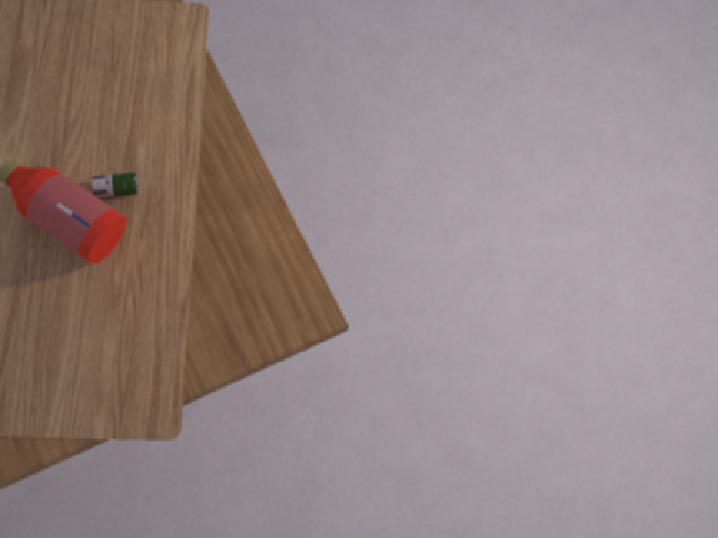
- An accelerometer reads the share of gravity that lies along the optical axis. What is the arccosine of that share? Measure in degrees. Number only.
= 21
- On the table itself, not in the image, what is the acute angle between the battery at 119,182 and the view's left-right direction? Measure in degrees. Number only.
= 10
